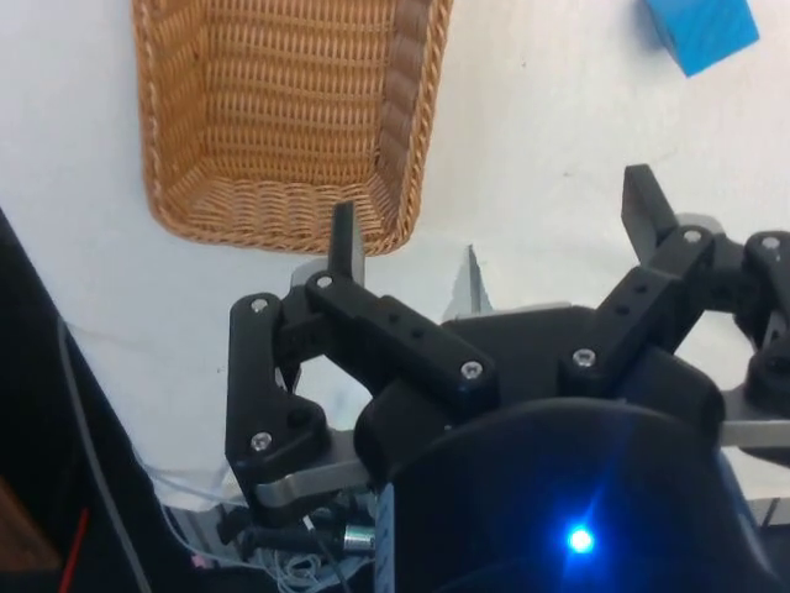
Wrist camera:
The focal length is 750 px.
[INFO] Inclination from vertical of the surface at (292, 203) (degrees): 24 deg
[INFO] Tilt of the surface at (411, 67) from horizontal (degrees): 72 deg
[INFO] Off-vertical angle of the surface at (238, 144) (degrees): 87 deg
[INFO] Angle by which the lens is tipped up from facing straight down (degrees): 41 deg
